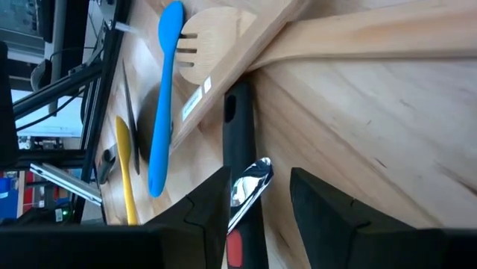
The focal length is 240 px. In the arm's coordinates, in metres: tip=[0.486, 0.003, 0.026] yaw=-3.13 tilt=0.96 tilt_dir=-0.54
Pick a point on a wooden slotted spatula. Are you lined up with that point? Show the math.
Wooden slotted spatula: at (425, 29)
Spot straight below the gripper: (306, 173)
Error right in the picture ~ 0.057 m
Error up in the picture ~ 0.055 m
Picture right, in the arm's axes = (cos(yaw), sin(yaw)) = (cos(-3.13), sin(-3.13)) = (-1.000, -0.012)
Picture up, in the arm's axes = (-sin(yaw), cos(yaw)) = (0.012, -1.000)
Move = error right * picture right + error up * picture up = 0.057 * (-1.000, -0.012) + 0.055 * (0.012, -1.000) = (-0.056, -0.056) m
Target = tip + move = (0.486, 0.003) + (-0.056, -0.056) = (0.430, -0.053) m
Distance to move = sqrt((-0.056)**2 + (-0.056)**2) = 0.079 m
Lined up (within 0.02 m)? 0.079 >= 0.02, so no
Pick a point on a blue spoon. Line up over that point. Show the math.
Blue spoon: at (171, 22)
Spot straight below the gripper: (306, 173)
Error right in the picture ~ -0.142 m
Error up in the picture ~ 0.142 m
Picture right, in the arm's axes = (cos(yaw), sin(yaw)) = (cos(-3.13), sin(-3.13)) = (-1.000, -0.012)
Picture up, in the arm's axes = (-sin(yaw), cos(yaw)) = (0.012, -1.000)
Move = error right * picture right + error up * picture up = -0.142 * (-1.000, -0.012) + 0.142 * (0.012, -1.000) = (0.144, -0.140) m
Target = tip + move = (0.486, 0.003) + (0.144, -0.140) = (0.630, -0.137) m
Distance to move = sqrt(0.144**2 + (-0.140)**2) = 0.201 m
Lined up before moving (within 0.02 m)? 0.201 >= 0.02, so no
